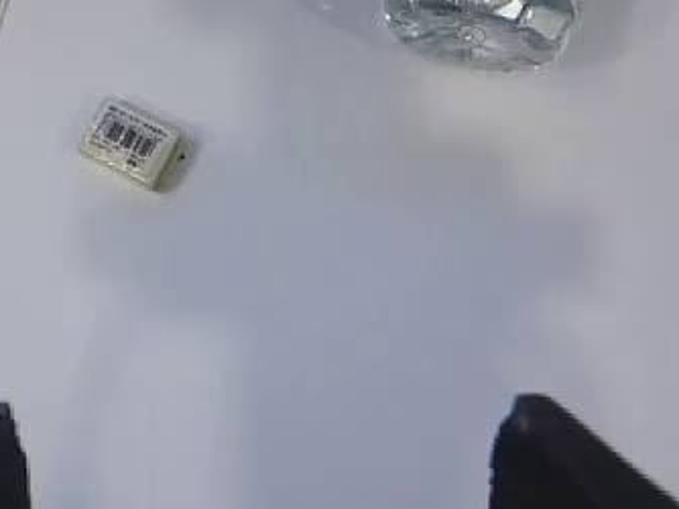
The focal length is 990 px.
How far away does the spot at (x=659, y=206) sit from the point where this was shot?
32.7 cm.
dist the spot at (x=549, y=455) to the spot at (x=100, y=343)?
26.3 cm.
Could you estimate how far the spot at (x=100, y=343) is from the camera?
34.4 cm.
